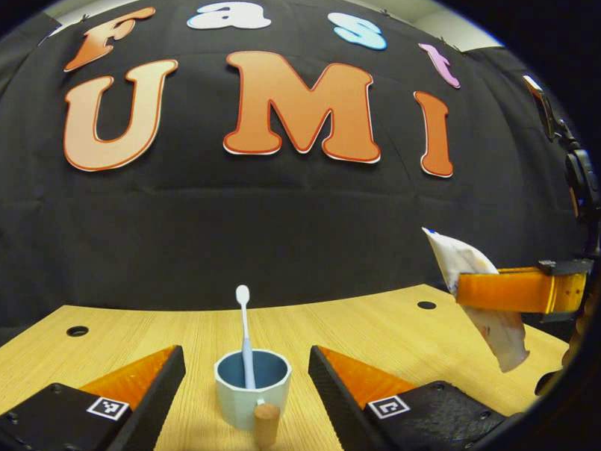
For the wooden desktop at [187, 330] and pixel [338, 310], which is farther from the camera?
pixel [338, 310]
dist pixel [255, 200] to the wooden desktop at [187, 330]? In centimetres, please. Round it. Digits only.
37
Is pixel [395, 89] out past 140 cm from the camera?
no
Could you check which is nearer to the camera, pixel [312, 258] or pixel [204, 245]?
pixel [204, 245]
